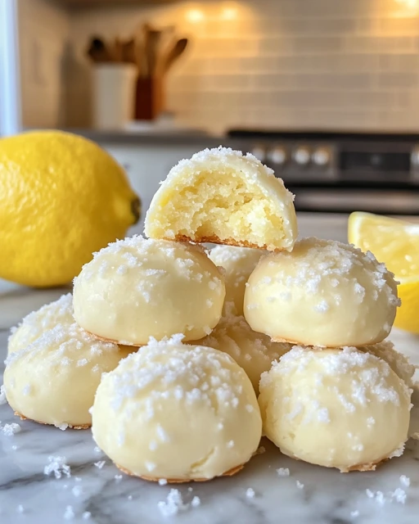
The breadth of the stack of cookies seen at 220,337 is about 106 millimetres.
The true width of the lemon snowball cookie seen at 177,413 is 44 millimetres.
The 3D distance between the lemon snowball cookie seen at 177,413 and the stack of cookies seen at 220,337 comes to 44 millimetres.
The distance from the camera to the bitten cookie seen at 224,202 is 280 millimetres.
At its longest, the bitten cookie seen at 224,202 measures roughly 42 millimetres.
